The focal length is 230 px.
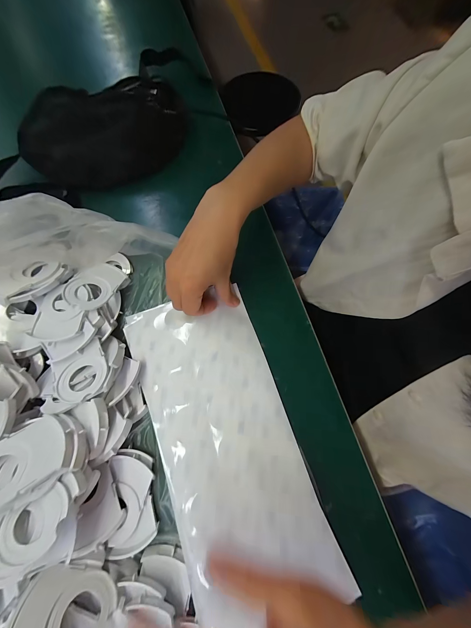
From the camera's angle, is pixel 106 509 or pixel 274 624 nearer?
pixel 274 624

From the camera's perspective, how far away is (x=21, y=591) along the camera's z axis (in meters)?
0.21

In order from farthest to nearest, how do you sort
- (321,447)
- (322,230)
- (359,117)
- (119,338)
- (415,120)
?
(322,230) > (321,447) > (119,338) > (359,117) > (415,120)

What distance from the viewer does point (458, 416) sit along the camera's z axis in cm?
22.5

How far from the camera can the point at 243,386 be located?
288 millimetres

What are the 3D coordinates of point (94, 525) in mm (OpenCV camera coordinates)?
(-140, 210, 238)

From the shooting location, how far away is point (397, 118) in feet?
0.60

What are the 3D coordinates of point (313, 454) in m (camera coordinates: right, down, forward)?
(0.113, 0.203, 0.340)

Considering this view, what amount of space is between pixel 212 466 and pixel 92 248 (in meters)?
0.32

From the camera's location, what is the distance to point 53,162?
0.36m

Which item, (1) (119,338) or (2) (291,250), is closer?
(1) (119,338)

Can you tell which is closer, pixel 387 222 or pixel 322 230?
pixel 387 222

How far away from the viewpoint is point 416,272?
0.23 m

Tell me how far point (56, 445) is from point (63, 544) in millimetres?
86

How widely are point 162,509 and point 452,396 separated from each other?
325 millimetres

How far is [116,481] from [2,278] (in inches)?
10.64

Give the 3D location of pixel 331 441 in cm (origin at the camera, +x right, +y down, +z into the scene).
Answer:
(14.4, 18.9, 35.0)

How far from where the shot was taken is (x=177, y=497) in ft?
0.82

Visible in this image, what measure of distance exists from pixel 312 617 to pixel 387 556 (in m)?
0.17

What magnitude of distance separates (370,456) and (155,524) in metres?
0.32

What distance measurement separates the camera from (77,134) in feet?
1.16

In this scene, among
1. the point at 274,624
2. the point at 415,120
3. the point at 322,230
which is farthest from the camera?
the point at 322,230

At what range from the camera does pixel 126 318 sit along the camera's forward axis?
0.32 m
